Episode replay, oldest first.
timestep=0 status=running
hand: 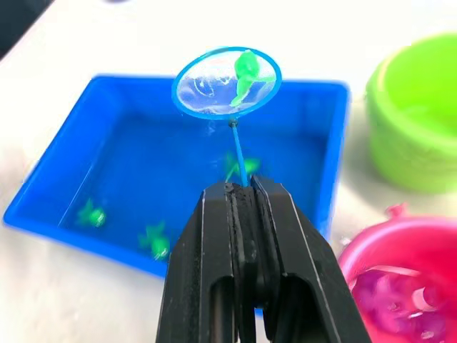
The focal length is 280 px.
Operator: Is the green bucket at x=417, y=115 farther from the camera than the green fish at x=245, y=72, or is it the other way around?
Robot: The green bucket
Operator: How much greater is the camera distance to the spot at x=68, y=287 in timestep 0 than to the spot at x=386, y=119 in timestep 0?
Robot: 0.092 m
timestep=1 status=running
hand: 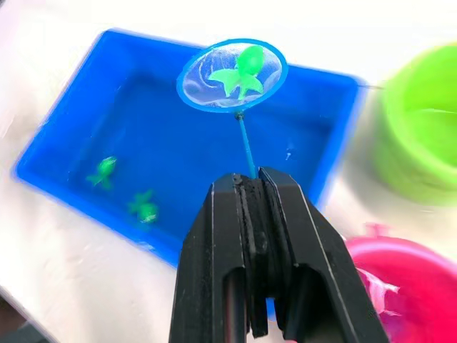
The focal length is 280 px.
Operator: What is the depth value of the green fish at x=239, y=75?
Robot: 0.188 m
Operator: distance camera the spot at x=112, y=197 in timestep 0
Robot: 0.323 m
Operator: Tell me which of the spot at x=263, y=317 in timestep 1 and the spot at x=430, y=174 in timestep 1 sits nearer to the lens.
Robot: The spot at x=263, y=317 in timestep 1
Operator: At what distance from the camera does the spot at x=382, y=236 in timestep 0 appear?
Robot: 0.172 m
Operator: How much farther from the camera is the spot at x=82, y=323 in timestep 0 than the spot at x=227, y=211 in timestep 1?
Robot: 0.208 m
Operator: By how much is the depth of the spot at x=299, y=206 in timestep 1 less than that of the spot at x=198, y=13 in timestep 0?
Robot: 0.408 m
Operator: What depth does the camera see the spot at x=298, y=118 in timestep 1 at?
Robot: 0.273 m
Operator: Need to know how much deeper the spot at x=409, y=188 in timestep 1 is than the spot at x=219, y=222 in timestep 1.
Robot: 0.164 m
